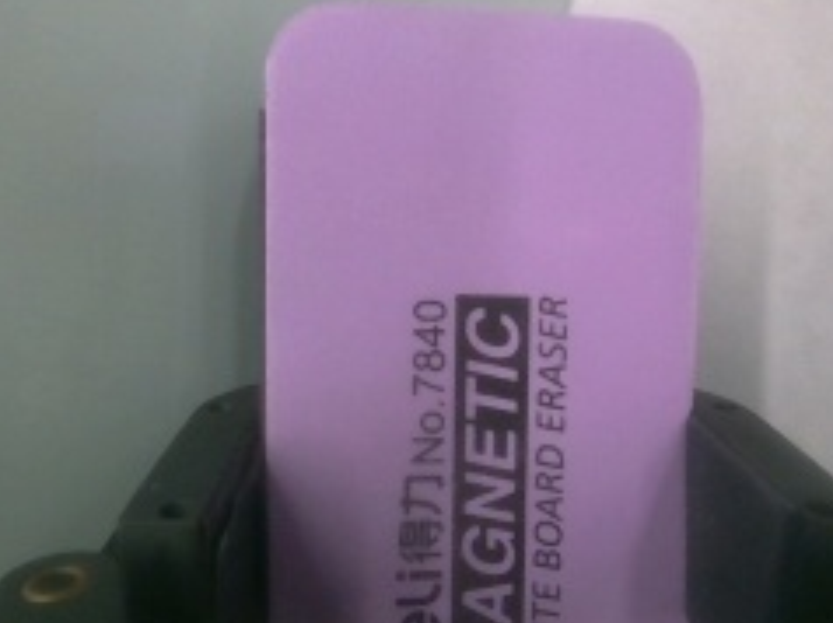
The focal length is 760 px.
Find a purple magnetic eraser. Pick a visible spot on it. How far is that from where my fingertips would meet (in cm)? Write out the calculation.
Where the fingertips would meet: pixel (457, 446), depth ≈ 11.4 cm
Purple magnetic eraser: pixel (488, 134), depth ≈ 7.9 cm
Forward = object depth − fingertip depth = 7.9 − 11.4 = -3.5 cm
Right of the fingertips ≈ 0.0 cm
Down from the fingertips ≈ -3.5 cm
Distance = √(forward² + right² + down²) = √((-3.5)² + 0.0² + (-3.5)²) = 4.9 cm
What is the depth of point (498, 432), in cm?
7.9
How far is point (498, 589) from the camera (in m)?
0.079
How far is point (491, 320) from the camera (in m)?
0.079
